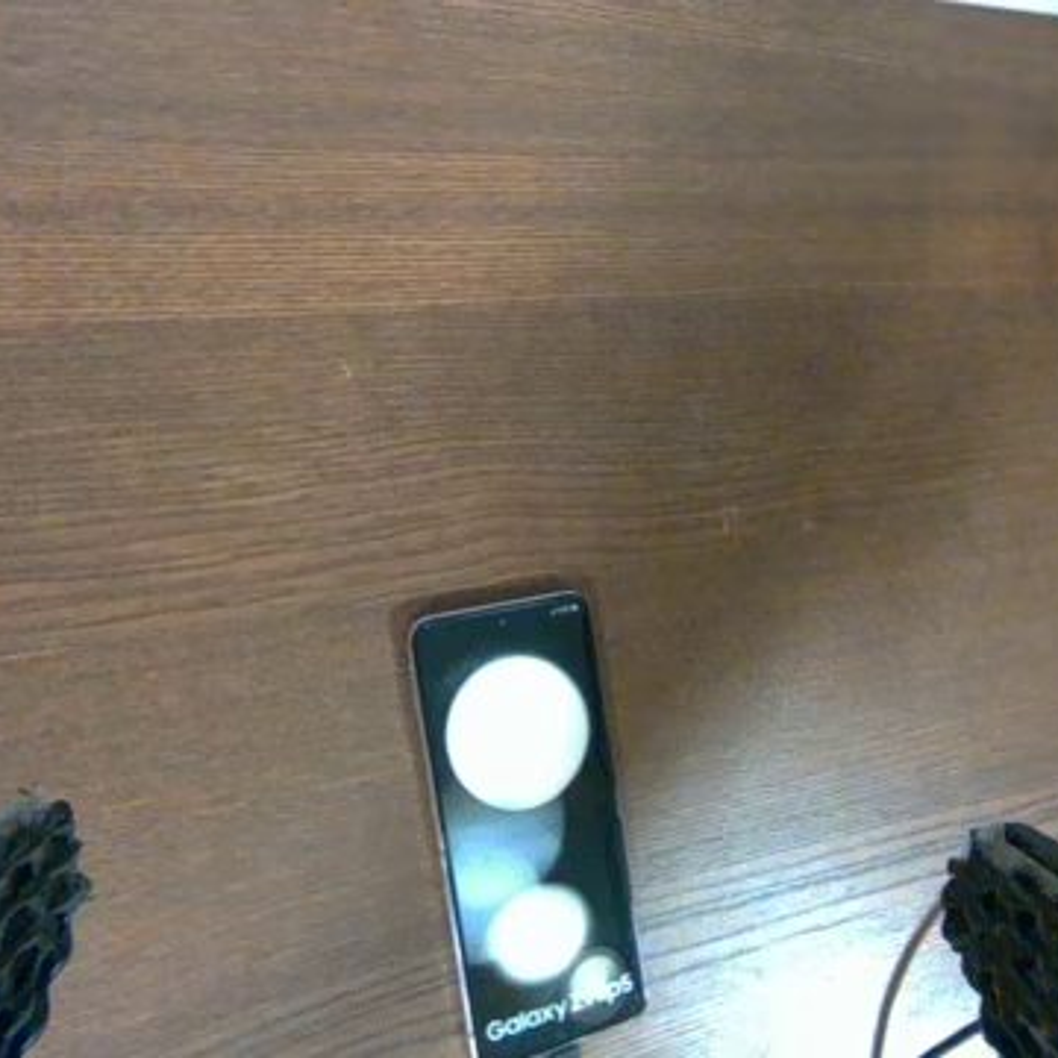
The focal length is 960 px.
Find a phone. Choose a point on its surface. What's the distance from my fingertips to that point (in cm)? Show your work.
Where the fingertips would meet: pixel (526, 868), depth ~ 9.5 cm
Phone: pixel (512, 703), depth ~ 35.2 cm
Forward = object depth - fingertip depth = 35.2 - 9.5 = 25.7 cm
Right of the fingertips ~ -0.8 cm
Down from the fingertips ~ 3.0 cm
Straight-line distance = sqrt(forward**2 + right**2 + down**2) = sqrt(25.7**2 + (-0.8)**2 + 3.0**2) = 25.9 cm
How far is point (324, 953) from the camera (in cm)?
32.6
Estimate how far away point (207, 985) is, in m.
0.311
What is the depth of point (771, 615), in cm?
40.7
